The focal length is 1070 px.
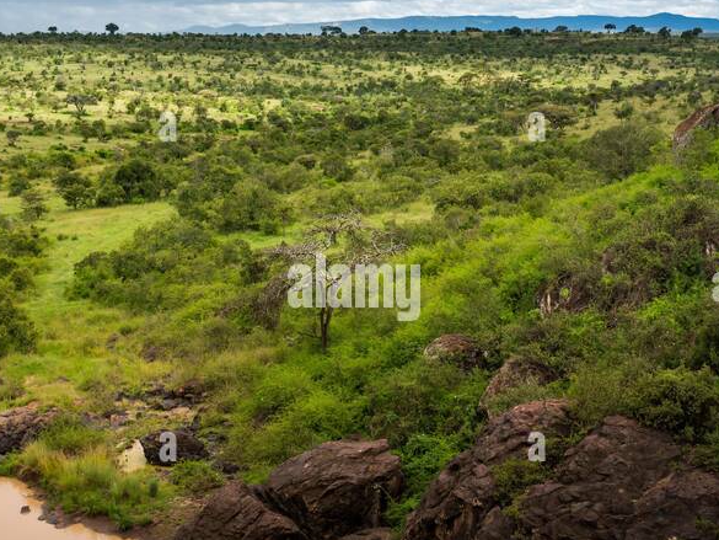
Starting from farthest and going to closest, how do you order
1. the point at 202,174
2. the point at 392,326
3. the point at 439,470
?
1. the point at 202,174
2. the point at 392,326
3. the point at 439,470

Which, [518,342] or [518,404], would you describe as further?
[518,342]

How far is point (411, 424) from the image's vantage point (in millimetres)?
20751

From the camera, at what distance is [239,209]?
131ft

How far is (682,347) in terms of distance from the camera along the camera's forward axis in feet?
55.0

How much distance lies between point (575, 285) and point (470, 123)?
38406mm

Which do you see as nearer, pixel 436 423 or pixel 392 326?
pixel 436 423

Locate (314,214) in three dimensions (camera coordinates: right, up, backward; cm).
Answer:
(-168, 201, -3986)

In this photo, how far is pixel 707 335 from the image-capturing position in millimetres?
16560

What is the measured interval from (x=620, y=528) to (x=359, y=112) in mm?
55566

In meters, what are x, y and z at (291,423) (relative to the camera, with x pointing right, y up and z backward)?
(-1.42, -3.24, -22.46)

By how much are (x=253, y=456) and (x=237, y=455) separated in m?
0.61

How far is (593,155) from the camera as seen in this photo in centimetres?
3934

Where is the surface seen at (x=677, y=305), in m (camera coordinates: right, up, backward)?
(5.50, -0.63, -18.61)

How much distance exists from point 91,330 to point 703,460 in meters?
20.8

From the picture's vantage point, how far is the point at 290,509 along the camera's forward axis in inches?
700

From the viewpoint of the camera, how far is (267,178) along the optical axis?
152 feet

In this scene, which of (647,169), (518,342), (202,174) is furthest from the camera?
(202,174)

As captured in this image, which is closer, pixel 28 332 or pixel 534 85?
pixel 28 332

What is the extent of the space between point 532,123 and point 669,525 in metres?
35.5

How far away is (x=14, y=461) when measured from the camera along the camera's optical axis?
73.2 feet

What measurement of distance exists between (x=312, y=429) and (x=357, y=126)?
39832 mm

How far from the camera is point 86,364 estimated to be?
1113 inches
